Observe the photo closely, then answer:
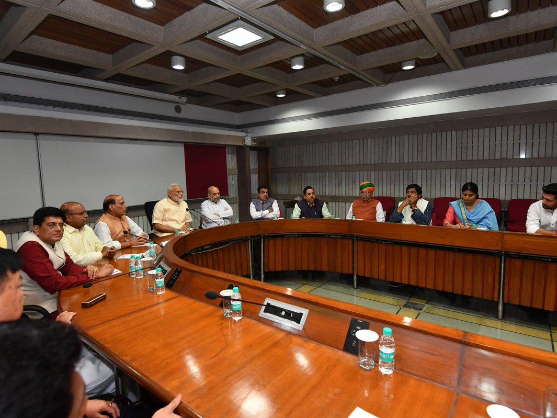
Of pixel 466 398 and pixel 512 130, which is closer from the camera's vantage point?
pixel 466 398

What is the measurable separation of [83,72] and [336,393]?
5.55m

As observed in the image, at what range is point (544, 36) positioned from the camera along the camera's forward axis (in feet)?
13.0

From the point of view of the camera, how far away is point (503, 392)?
1.07 metres

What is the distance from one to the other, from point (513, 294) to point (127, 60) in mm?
5284

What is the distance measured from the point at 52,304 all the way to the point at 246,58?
3.70 m

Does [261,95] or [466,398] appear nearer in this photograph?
[466,398]

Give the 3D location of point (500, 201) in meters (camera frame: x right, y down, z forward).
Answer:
(3.84, -0.14, 5.35)

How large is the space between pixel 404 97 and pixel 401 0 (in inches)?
110

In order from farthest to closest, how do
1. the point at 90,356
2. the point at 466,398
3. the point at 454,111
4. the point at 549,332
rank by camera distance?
1. the point at 454,111
2. the point at 549,332
3. the point at 90,356
4. the point at 466,398

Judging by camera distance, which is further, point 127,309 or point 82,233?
point 82,233

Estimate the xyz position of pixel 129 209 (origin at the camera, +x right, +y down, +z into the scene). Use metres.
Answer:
(-2.86, 0.00, 5.77)

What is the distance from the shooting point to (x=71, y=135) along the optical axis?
470 cm

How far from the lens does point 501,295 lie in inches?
128

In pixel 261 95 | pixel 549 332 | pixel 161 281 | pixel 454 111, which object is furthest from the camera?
pixel 261 95

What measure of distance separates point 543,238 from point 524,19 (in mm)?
2423

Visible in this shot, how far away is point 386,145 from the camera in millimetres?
6593

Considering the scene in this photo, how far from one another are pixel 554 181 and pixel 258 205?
489cm

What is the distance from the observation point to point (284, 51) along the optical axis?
392 centimetres

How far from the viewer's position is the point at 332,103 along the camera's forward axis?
20.4 feet

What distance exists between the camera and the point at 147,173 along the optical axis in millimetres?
5969

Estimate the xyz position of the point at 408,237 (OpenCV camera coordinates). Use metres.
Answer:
(1.59, 0.35, 3.76)

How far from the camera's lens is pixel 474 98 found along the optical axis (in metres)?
4.78
